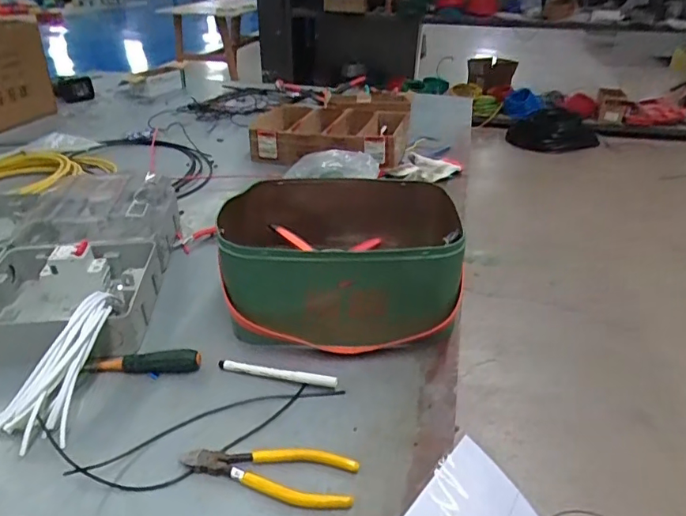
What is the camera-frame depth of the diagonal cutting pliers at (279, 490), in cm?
47.5
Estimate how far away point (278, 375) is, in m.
0.573
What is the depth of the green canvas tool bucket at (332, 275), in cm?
69.5
